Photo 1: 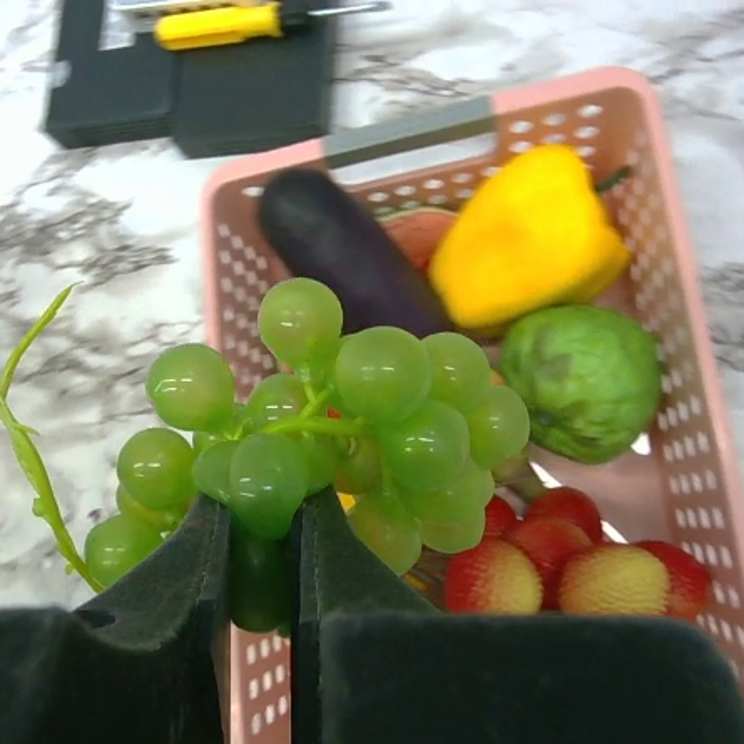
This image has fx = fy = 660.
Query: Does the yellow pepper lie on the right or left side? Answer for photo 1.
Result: right
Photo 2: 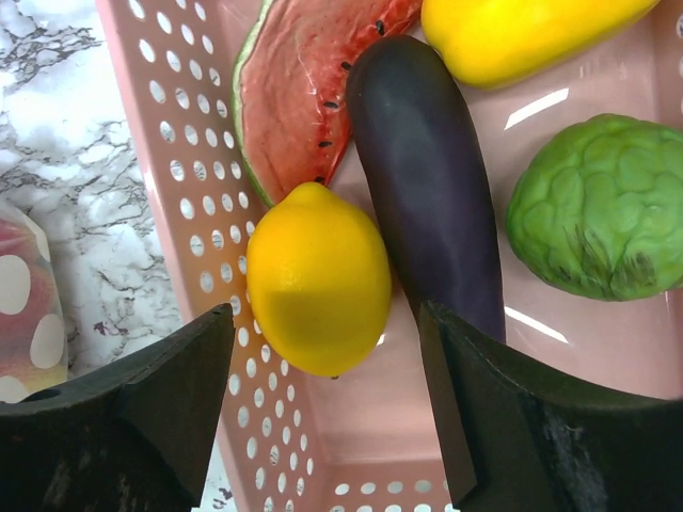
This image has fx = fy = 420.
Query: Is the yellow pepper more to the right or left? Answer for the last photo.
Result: right
